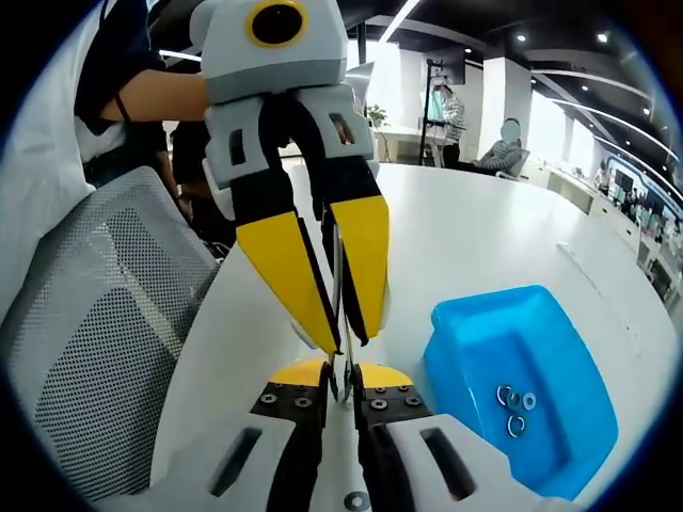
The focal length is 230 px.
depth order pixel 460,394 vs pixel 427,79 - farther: Pixel 427,79
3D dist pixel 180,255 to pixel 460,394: 0.279 m
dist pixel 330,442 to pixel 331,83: 0.210 m
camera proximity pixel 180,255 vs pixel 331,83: Pixel 331,83
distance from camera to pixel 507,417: 0.099 m
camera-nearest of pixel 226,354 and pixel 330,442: Pixel 330,442
